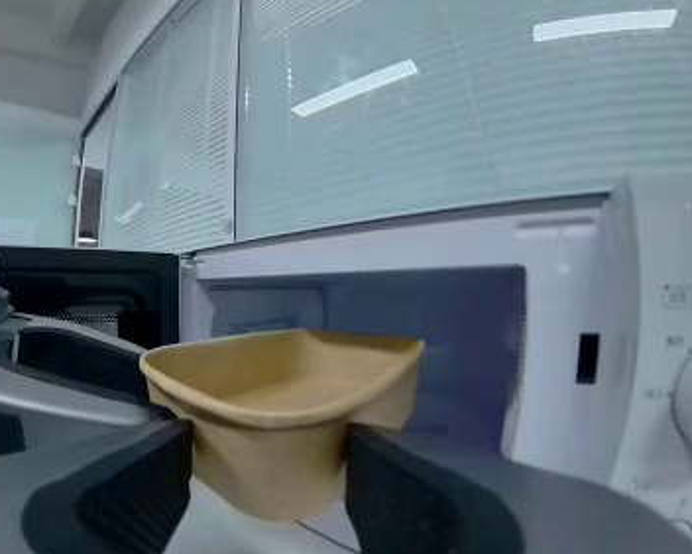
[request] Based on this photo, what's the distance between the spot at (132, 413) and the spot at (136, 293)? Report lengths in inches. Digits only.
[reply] 8.1
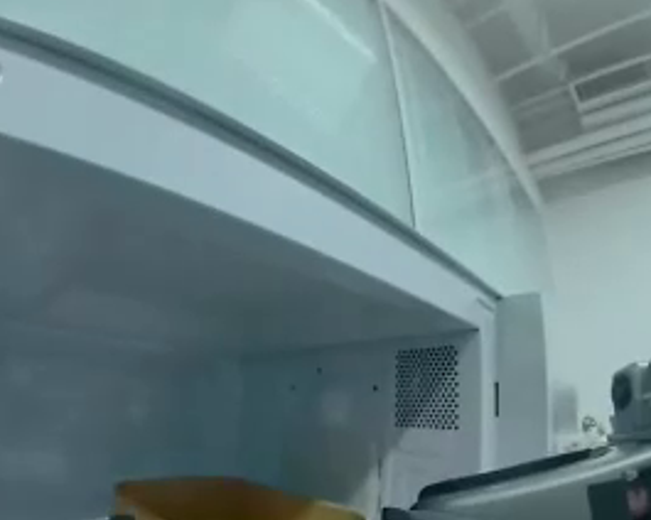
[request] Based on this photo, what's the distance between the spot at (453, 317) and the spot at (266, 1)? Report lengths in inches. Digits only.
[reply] 32.3
